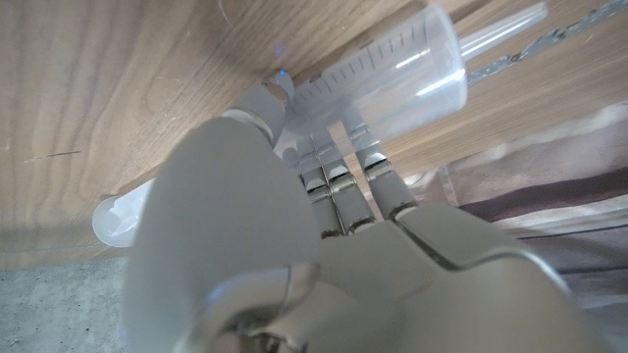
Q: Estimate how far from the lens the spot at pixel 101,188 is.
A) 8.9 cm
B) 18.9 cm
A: B)
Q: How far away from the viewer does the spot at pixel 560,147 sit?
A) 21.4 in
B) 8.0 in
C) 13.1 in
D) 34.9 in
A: C)
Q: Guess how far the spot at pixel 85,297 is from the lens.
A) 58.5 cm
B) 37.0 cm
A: A)
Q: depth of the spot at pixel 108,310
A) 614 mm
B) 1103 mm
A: A)
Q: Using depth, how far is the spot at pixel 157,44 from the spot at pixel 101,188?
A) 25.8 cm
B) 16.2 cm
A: B)
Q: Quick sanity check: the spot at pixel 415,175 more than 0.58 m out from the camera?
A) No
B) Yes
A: A)
